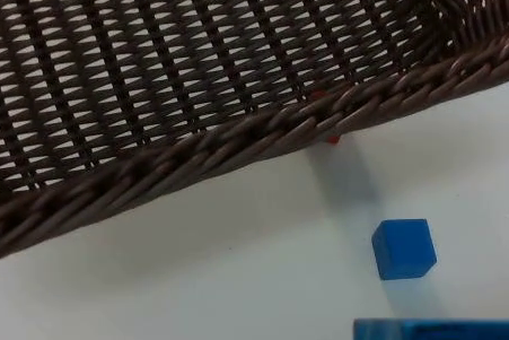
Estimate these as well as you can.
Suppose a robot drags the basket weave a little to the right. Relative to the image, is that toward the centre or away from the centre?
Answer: away from the centre
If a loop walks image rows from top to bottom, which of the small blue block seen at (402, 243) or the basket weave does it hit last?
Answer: the small blue block
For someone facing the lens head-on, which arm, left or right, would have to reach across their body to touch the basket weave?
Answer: right
